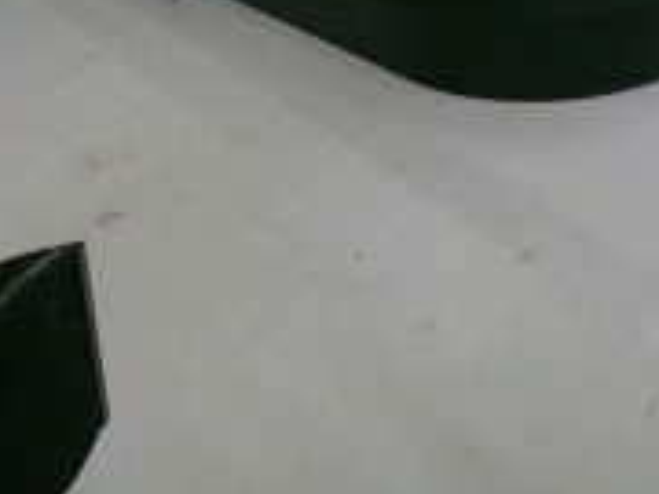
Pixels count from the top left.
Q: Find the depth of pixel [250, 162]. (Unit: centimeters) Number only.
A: 25.3
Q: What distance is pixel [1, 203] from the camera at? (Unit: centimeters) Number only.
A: 26.6
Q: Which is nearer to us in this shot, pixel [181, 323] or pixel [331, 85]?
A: pixel [181, 323]
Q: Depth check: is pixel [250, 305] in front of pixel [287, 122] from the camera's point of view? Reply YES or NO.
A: YES
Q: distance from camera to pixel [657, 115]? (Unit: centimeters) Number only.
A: 23.0
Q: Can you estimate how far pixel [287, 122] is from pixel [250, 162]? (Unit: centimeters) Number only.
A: 2.2
